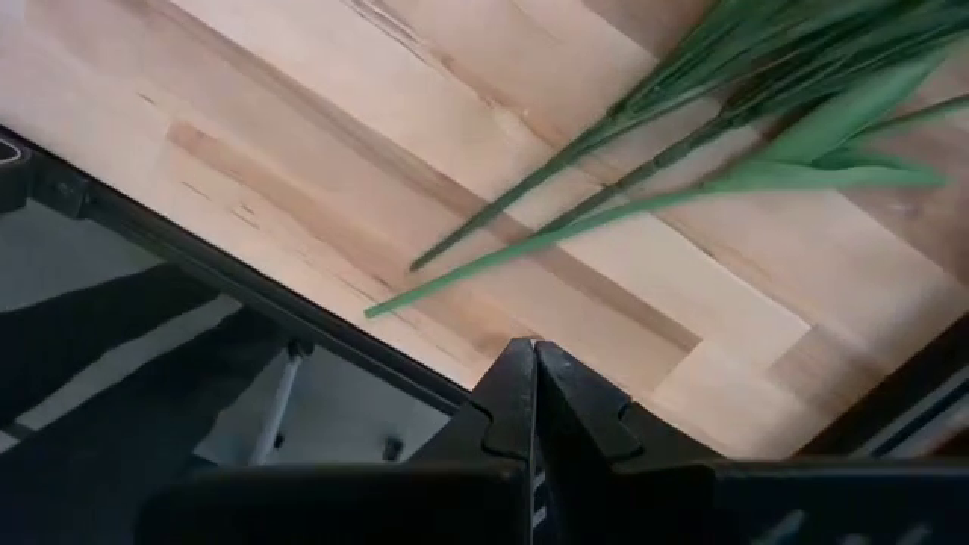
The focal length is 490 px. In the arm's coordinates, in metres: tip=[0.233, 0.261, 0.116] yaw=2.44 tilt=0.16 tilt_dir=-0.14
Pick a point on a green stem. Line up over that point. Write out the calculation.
Green stem: pixel (613, 214)
Where the gripper would land: (556, 197)
Error right in the picture ≈ 0.026 m
Error up in the picture ≈ -0.006 m
Picture right, in the arm's axes = (cos(yaw), sin(yaw)) = (cos(2.44), sin(2.44)) = (-0.764, 0.645)
Picture up, in the arm's axes = (-sin(yaw), cos(yaw)) = (-0.645, -0.764)
Move = error right × picture right + error up × picture up = 0.026 × (-0.764, 0.645) + (-0.006) × (-0.645, -0.764) = (-0.016, 0.021) m
Goal = tip + move = (0.233, 0.261) + (-0.016, 0.021) = (0.217, 0.282) m
Length of the move = √((-0.016)² + 0.021²) = 0.026 m
Lined up already (within 0.02 m)? 0.026 ≥ 0.02, so no
